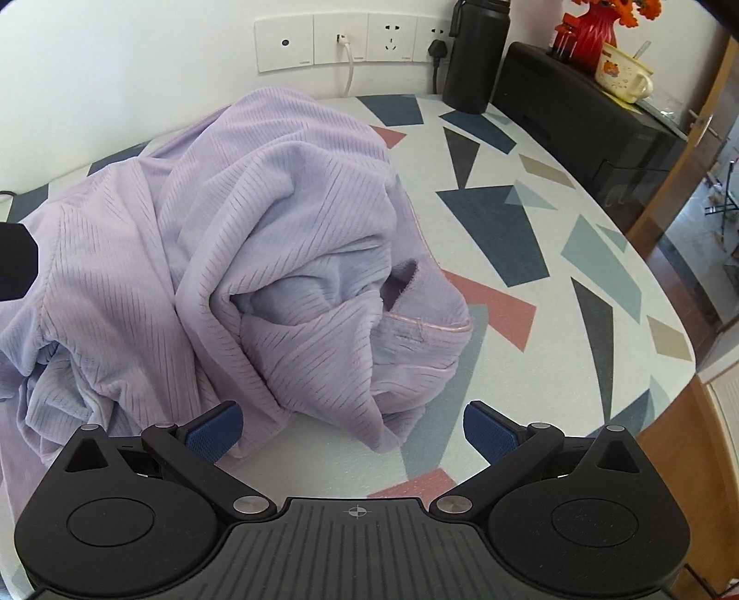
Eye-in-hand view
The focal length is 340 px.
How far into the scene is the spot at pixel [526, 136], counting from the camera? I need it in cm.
The camera is 49.8 centimeters from the spot at pixel [526, 136].
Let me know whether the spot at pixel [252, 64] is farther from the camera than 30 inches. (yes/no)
no
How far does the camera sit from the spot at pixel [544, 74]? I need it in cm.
Approximately 41.6 centimeters.
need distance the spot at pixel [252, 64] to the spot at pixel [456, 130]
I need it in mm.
~343 millimeters
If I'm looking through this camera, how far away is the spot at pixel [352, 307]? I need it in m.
0.195 meters.
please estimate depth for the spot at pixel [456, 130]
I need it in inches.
18.5 inches from the camera.
